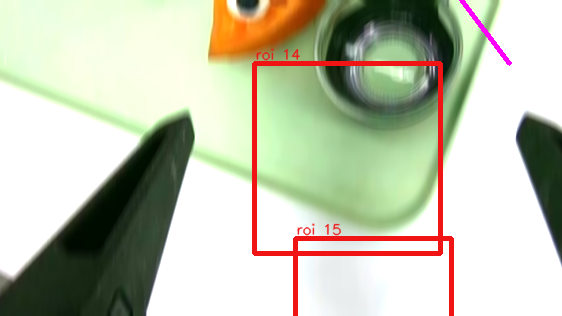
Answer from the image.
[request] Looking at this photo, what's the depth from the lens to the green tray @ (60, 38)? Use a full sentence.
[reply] The z-distance from the camera to the green tray @ (60, 38) is 339 millimetres.
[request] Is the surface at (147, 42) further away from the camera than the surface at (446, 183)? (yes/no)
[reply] Yes.
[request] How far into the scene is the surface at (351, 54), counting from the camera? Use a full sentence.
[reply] The camera is separated from the surface at (351, 54) by 250 millimetres.
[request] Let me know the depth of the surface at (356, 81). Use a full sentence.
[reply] From the lens, the surface at (356, 81) is about 256 millimetres away.
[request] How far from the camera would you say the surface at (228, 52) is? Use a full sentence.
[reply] Relative to the camera, the surface at (228, 52) sits at a depth of 264 millimetres.
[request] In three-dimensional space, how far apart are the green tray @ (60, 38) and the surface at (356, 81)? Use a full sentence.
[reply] The surface at (356, 81) lies at a distance from the green tray @ (60, 38) of about 237 millimetres.
